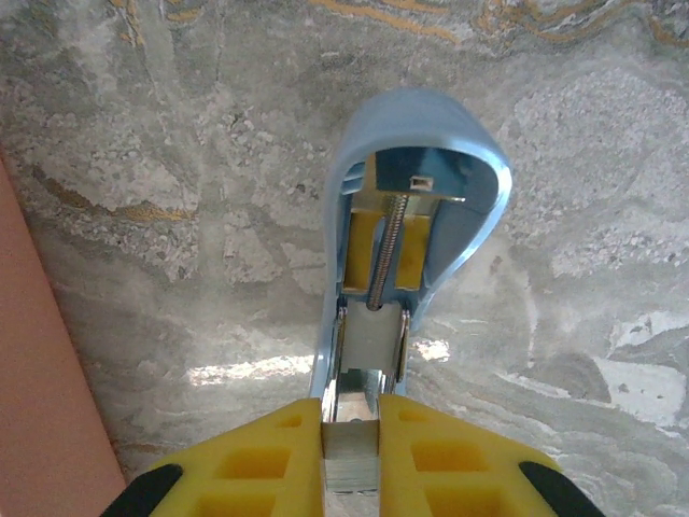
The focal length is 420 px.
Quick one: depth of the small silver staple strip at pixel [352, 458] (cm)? Approximately 8.3 centimeters
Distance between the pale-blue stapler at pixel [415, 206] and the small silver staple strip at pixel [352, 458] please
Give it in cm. Approximately 5.2 centimeters
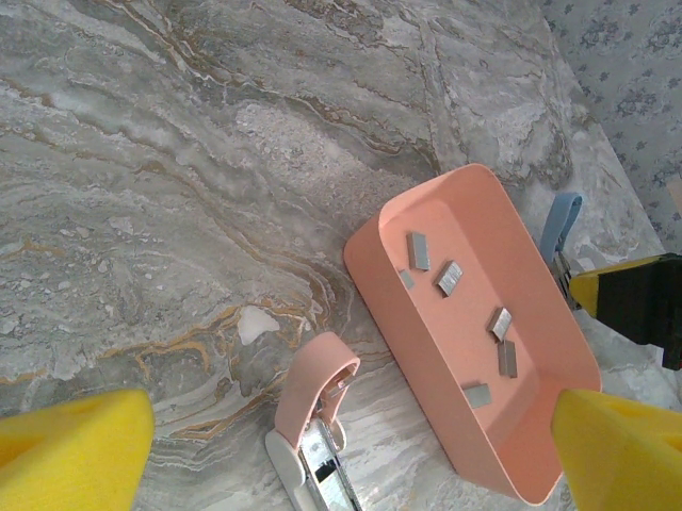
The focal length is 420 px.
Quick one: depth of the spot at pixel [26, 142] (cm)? Approximately 17.5 centimeters
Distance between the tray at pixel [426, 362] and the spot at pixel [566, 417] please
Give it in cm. Approximately 13.5 centimeters
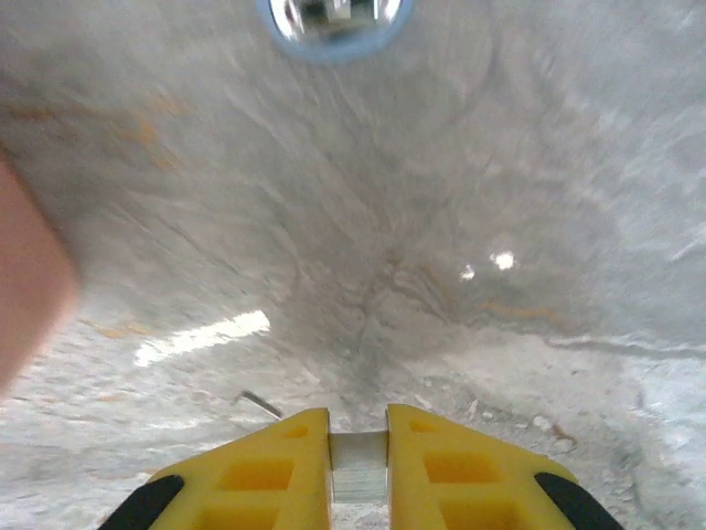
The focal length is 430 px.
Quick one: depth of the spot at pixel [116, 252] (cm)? Approximately 9.8 centimeters
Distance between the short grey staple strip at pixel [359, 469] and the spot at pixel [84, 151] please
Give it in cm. Approximately 8.9 centimeters
